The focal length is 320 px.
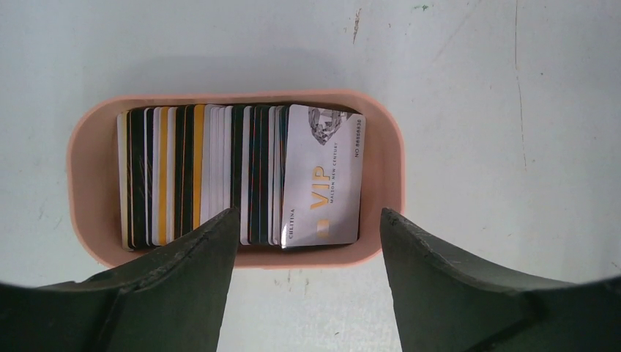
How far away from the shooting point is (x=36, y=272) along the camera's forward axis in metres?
0.220

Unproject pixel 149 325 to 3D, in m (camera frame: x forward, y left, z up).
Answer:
(0.068, 0.035, -0.032)

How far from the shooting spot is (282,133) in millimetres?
189

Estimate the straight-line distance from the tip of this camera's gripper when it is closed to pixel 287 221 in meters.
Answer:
0.044

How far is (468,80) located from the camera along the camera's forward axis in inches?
8.63

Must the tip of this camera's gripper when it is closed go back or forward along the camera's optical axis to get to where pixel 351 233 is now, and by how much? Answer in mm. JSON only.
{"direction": "forward", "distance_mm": 51}

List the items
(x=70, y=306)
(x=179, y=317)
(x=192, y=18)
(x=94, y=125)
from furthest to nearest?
(x=192, y=18) > (x=94, y=125) > (x=179, y=317) > (x=70, y=306)

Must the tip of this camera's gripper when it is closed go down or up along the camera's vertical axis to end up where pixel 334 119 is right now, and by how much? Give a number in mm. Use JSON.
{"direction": "up", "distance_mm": 54}

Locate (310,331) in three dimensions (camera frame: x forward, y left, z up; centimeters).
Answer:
(22.8, 0.1, -11.2)

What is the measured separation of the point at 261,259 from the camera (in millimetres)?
187

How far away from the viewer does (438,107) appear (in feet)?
0.721

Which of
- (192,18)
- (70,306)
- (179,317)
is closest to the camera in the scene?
(70,306)

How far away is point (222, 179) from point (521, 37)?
22.6 cm

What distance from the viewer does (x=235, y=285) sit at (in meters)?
0.224

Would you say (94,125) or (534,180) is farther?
(534,180)

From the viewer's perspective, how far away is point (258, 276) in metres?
0.224

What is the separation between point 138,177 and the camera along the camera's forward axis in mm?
191

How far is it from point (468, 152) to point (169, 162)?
7.88 inches

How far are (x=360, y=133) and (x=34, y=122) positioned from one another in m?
0.222

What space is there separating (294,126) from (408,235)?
105mm

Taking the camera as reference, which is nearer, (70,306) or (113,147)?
(70,306)

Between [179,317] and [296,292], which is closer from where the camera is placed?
[179,317]

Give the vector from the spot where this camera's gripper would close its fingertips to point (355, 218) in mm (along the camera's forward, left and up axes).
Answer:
(53, -29, -9)

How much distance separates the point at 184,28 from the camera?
21.2 centimetres

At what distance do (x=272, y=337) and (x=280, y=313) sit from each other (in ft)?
0.063

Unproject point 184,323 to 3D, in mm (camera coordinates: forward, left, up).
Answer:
(86, 35, -40)

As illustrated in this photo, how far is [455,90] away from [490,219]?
0.314 feet
